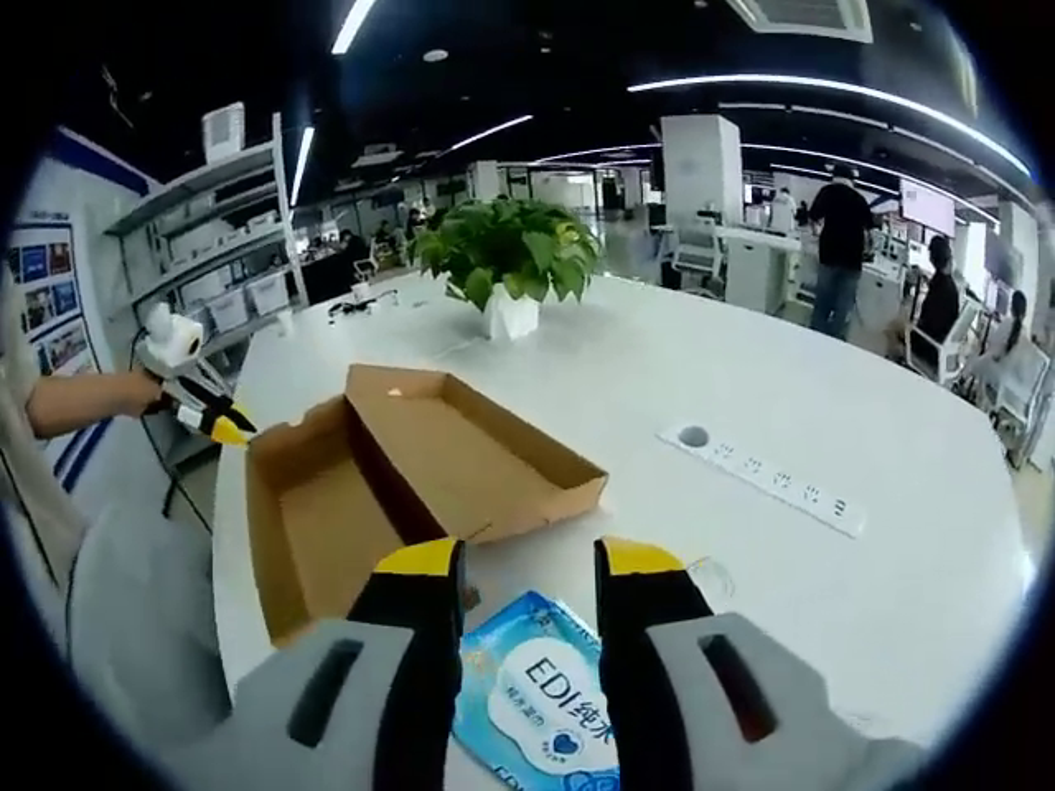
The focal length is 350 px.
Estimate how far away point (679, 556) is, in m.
0.263
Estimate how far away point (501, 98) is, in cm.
332.5
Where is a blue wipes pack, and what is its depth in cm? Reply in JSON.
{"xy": [511, 663], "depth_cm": 17.1}
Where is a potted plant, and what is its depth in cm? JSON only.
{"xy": [503, 251], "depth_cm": 58.5}
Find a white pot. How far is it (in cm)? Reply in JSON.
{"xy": [511, 317], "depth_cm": 69.4}
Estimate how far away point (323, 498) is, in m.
0.358
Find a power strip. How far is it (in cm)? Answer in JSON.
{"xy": [734, 460], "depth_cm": 35.1}
